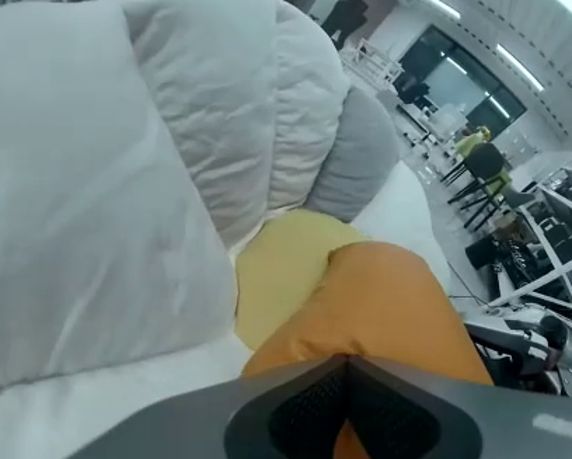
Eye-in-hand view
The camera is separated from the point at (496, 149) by 1594 mm.
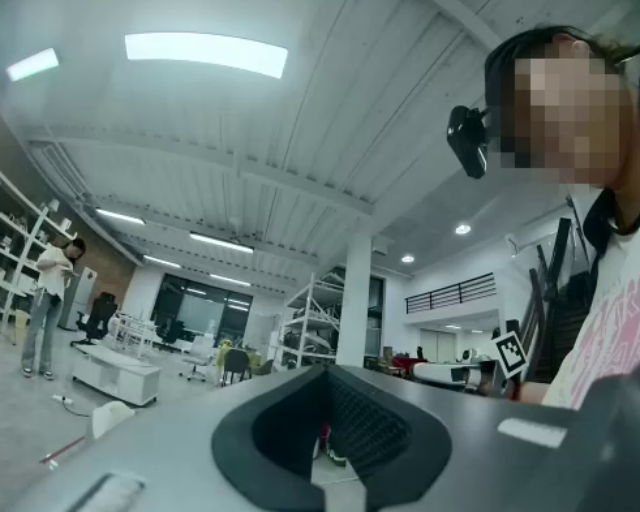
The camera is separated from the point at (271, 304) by 6321 mm.
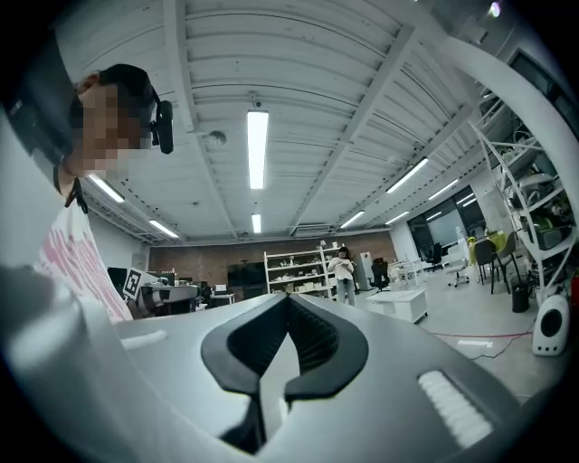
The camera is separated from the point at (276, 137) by 1752 mm.
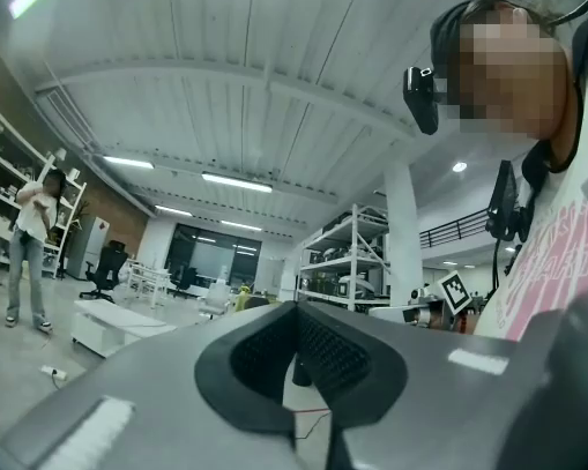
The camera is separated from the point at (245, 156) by 2634 mm.
